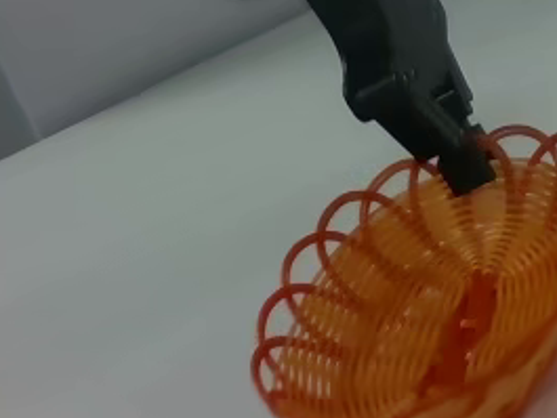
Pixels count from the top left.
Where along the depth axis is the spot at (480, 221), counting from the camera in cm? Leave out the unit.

52.3

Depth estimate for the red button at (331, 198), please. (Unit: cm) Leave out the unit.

Not in frame

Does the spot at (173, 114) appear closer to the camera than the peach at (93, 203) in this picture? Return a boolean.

No peach visible

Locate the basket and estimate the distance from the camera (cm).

(427, 307), 50.4 centimeters

